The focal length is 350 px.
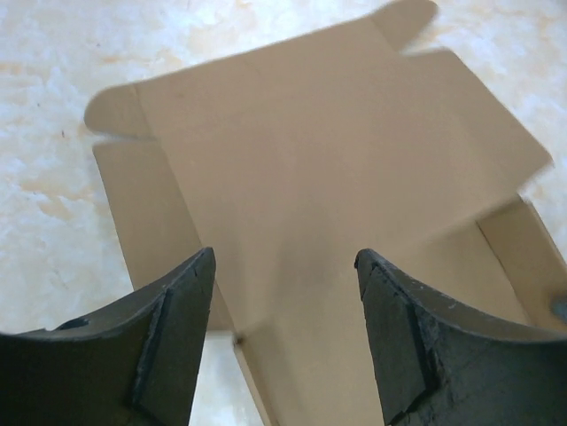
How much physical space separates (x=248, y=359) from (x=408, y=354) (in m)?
0.220

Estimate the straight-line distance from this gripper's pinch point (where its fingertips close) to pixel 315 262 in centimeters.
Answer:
9.5

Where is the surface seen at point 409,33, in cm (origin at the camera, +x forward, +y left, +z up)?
(37.5, -13.3, 19.7)

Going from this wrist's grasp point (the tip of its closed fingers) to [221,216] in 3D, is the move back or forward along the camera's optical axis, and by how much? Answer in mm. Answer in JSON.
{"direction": "forward", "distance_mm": 101}

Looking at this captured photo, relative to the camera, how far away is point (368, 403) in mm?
290

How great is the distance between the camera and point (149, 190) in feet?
0.852

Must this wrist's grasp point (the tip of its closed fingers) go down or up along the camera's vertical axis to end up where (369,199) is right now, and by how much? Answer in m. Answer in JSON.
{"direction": "up", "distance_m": 0.030}

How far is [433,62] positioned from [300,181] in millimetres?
190

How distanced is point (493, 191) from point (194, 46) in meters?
0.298

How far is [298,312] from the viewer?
29.6 centimetres

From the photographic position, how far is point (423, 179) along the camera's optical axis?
27.1cm

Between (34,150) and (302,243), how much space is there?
0.798 feet

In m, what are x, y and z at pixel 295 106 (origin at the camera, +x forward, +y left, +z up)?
(0.297, -0.006, 0.092)

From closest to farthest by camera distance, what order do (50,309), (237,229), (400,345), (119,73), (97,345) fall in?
(97,345), (400,345), (237,229), (50,309), (119,73)

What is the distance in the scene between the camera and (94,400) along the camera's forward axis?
2.41 inches

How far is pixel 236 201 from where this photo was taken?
256 millimetres

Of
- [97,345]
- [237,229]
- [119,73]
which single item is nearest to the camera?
[97,345]

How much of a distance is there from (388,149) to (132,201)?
0.203 m

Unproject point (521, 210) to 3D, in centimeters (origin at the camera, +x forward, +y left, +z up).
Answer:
(29.8, -20.3, 0.2)

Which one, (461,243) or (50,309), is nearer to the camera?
(50,309)

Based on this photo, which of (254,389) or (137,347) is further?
(254,389)

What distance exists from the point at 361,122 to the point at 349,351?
19.5 centimetres

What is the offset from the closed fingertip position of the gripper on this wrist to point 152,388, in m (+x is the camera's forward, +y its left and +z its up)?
(-0.067, 0.033, -0.023)

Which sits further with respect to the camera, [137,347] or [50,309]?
[50,309]

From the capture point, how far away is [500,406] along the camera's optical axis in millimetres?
56

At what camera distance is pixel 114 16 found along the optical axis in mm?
327

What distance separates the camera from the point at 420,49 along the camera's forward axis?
1.225 feet
